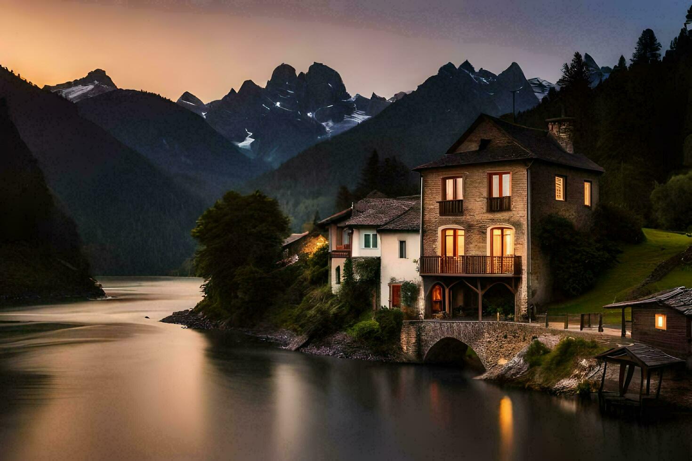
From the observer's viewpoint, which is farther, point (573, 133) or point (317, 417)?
point (573, 133)

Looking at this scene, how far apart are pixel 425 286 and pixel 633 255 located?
1617 centimetres

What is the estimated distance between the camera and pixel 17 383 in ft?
152

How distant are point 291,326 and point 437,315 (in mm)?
23628

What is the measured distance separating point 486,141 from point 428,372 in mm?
18018

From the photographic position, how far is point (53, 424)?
35.0 metres

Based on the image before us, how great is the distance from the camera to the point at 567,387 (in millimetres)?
36000

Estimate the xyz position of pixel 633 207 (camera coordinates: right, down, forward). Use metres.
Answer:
(32.70, -2.59, 77.69)

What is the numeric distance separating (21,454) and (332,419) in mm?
14868

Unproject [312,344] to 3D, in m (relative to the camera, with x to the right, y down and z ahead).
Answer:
(-2.93, 9.95, 59.59)

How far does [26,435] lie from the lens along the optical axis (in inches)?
1293

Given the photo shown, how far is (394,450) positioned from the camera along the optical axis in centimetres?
3009

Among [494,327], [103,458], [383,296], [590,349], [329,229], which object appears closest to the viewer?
[103,458]

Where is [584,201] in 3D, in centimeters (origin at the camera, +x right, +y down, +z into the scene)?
(1871, -230, 5356)

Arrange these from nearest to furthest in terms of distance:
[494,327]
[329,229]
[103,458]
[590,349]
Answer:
[103,458]
[590,349]
[494,327]
[329,229]

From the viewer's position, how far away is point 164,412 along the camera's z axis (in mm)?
38250

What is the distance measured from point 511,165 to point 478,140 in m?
4.65

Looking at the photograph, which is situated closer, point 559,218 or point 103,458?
point 103,458

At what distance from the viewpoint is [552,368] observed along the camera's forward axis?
37875mm

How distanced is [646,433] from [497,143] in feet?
87.5

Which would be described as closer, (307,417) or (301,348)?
(307,417)

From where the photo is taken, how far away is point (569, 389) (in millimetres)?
35906

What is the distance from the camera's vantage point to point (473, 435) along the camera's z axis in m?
32.0
